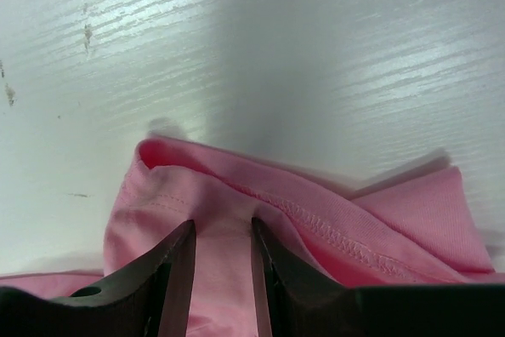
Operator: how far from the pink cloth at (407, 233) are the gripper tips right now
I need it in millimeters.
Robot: 78 millimeters
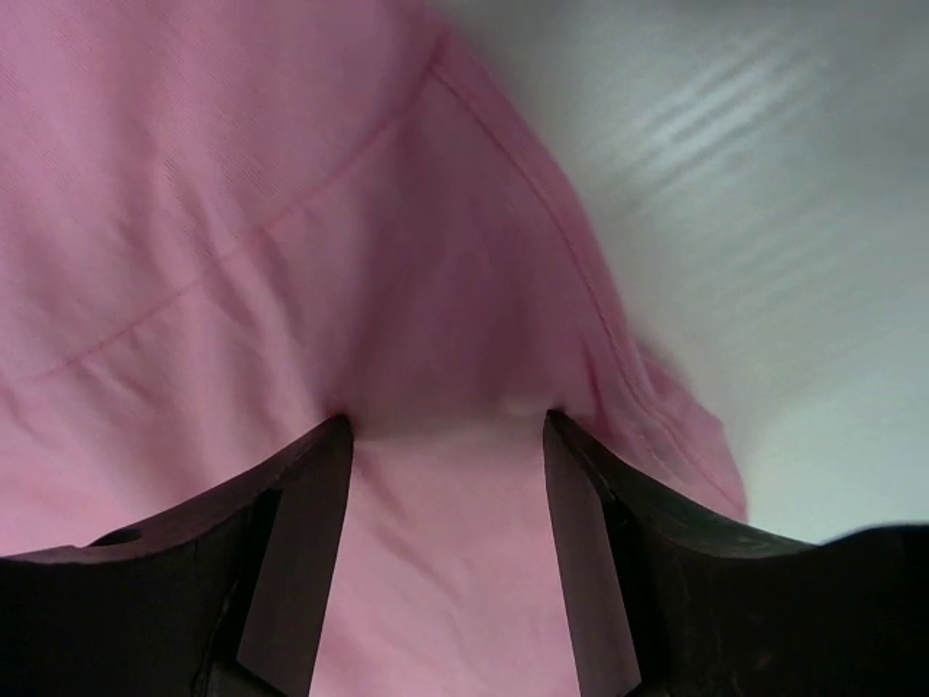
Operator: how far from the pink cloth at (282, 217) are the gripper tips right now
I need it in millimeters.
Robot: 65 millimeters
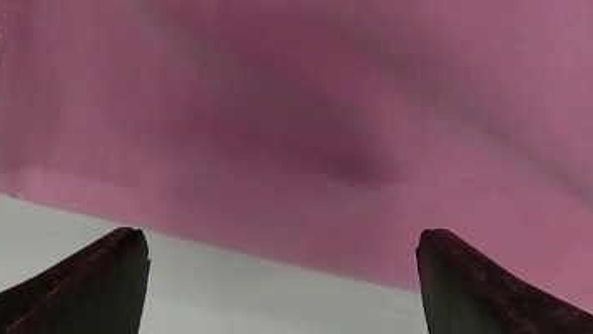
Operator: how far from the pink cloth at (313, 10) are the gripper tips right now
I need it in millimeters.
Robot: 52 millimeters
